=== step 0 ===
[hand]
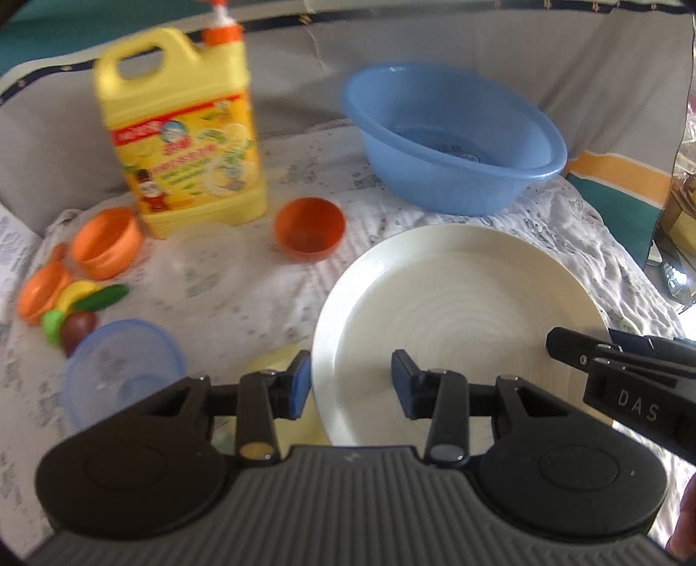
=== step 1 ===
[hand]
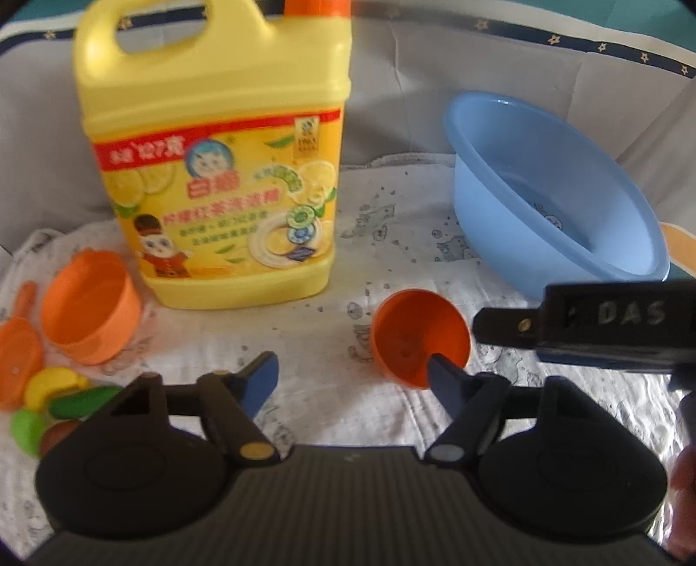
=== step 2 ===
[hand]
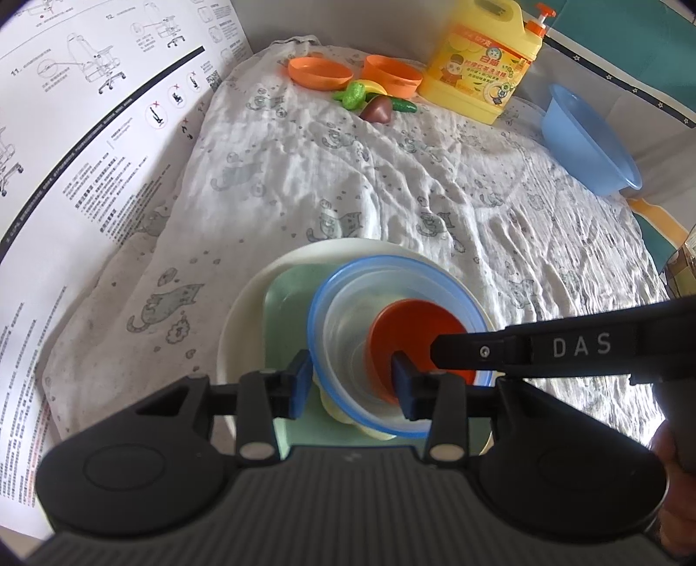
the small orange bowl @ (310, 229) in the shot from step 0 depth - 30.9 cm
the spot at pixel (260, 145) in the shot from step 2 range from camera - 29.6 cm
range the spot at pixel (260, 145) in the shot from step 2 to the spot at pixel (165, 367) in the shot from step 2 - 22.7 cm
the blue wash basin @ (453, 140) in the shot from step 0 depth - 44.3 cm
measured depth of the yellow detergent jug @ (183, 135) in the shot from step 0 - 24.7 cm
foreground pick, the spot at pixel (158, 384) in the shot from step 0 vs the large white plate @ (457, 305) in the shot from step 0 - the large white plate @ (457, 305) in the shot from step 0
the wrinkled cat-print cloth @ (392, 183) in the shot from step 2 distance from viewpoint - 31.0 cm
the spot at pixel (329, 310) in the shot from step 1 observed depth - 24.1 cm
